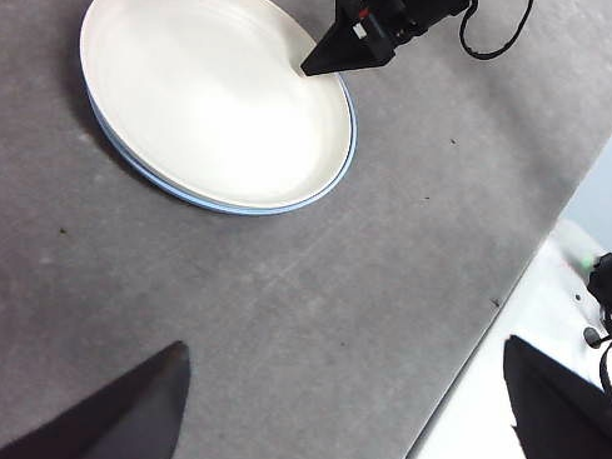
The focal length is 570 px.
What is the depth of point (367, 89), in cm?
52.6
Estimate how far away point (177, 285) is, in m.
0.360
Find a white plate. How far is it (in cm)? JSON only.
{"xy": [209, 80], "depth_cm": 44.1}
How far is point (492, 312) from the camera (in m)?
0.472
